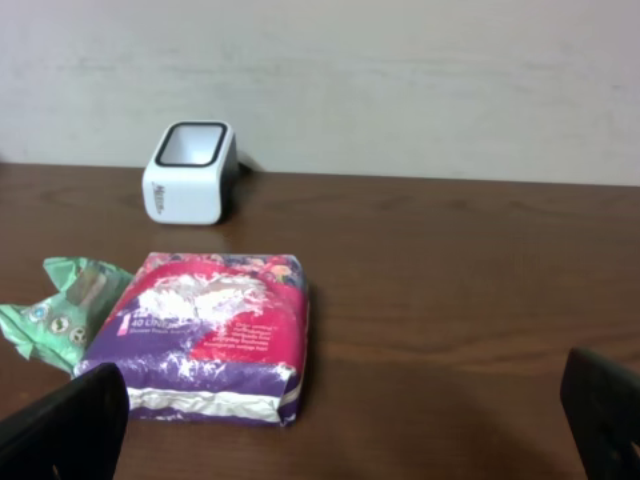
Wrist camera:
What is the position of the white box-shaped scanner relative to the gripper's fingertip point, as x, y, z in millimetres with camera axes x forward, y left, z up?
(374, 154, 107)
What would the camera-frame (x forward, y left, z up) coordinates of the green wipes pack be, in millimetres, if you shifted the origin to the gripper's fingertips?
(195, 192, -26)
